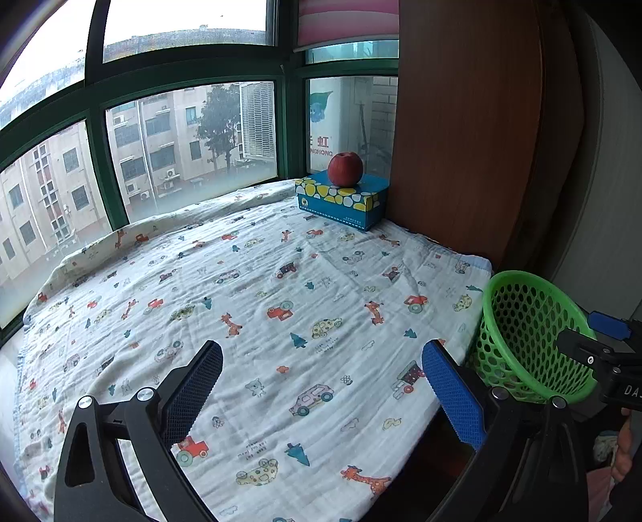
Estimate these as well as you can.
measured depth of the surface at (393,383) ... 26.6 centimetres
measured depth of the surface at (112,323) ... 33.3 centimetres
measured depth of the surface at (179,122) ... 51.8 centimetres
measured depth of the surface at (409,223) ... 54.8 centimetres
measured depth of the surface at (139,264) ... 47.6 centimetres
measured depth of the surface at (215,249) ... 52.1 centimetres
